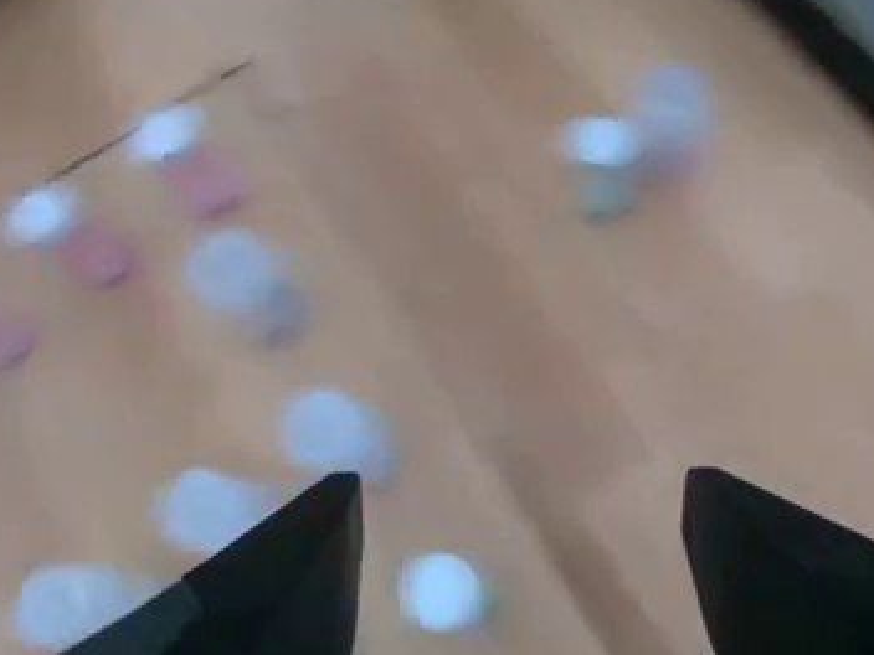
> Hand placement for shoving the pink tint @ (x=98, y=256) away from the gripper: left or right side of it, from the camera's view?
right
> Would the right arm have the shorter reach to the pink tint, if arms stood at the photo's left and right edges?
no
